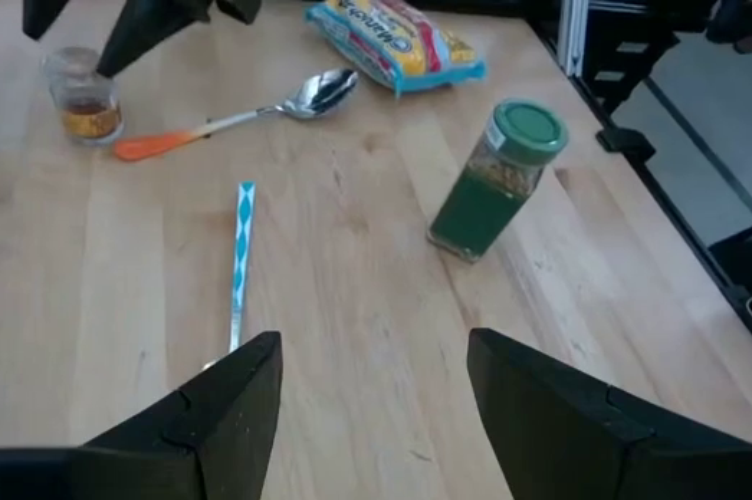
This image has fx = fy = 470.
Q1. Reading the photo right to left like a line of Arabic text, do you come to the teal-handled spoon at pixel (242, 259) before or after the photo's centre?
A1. After.

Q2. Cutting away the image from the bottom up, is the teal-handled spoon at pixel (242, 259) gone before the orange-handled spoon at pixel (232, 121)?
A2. Yes.

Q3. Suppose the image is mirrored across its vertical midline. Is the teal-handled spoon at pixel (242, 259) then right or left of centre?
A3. Right.

